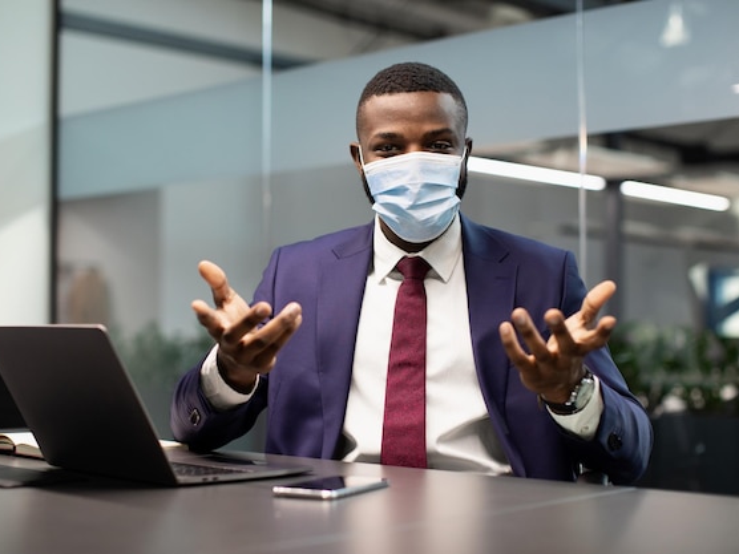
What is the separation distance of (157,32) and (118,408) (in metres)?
4.37

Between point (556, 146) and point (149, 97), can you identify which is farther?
point (149, 97)

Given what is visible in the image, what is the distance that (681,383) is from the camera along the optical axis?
3.34 metres

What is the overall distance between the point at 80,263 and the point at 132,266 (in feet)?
1.58

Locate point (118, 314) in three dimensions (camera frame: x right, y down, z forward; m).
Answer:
(-1.29, 0.19, 5.43)

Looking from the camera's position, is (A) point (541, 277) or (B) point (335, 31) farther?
(B) point (335, 31)

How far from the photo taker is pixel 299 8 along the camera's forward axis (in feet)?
14.8

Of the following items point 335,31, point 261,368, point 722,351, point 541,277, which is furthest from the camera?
point 335,31

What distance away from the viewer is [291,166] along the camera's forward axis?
14.6 ft

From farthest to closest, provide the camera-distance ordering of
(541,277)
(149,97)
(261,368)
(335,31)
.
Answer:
(149,97) → (335,31) → (541,277) → (261,368)

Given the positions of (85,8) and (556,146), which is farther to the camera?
(85,8)

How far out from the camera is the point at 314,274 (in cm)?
211

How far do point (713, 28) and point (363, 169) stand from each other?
1.60 metres

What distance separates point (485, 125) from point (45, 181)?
3026 mm

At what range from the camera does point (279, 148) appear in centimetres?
451

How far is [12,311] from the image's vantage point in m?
5.69

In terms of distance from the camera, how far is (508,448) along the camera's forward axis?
1.81 metres

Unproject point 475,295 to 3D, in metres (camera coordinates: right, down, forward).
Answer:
(0.20, 0.03, 1.97)

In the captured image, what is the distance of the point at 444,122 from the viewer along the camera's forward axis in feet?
6.74

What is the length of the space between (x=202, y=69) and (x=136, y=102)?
53 cm

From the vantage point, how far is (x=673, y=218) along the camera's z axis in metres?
3.31

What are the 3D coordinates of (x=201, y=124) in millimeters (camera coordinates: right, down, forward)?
(-784, -713, 4916)

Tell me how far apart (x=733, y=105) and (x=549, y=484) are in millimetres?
2195
